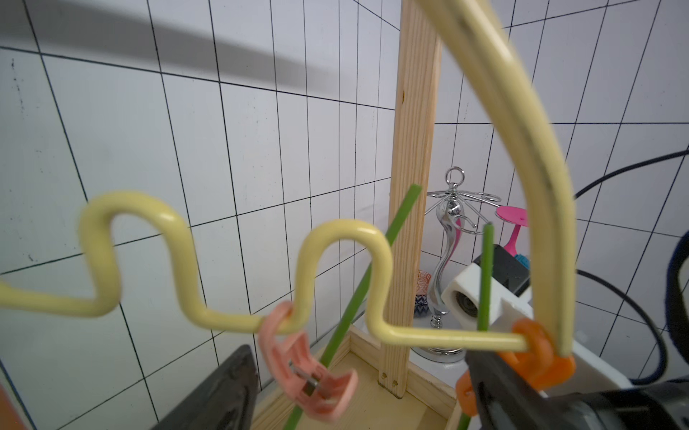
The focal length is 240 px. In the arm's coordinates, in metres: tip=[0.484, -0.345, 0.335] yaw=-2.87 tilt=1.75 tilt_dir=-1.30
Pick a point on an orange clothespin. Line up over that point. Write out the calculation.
Orange clothespin: at (533, 349)
Going straight down, the gripper lands at: (356, 378)
Offset right in the picture ≈ 0.060 m
Offset up in the picture ≈ -0.011 m (measured parallel to the ground, though from here the point appears above the landing spot)
Picture right, in the arm's axes = (cos(yaw), sin(yaw)) = (cos(-2.87), sin(-2.87)) = (-0.963, -0.268)
Picture up, in the arm's axes = (-sin(yaw), cos(yaw)) = (0.268, -0.963)
Move = offset right × picture right + offset up × picture up = 0.060 × (-0.963, -0.268) + (-0.011) × (0.268, -0.963) = (-0.061, -0.005) m
New position = tip + move = (0.484, -0.345) + (-0.061, -0.005) = (0.423, -0.350) m
Length of the move = √((-0.061)² + (-0.005)²) = 0.061 m
Lined up to begin with (within 0.02 m)? 0.061 ≥ 0.02, so no
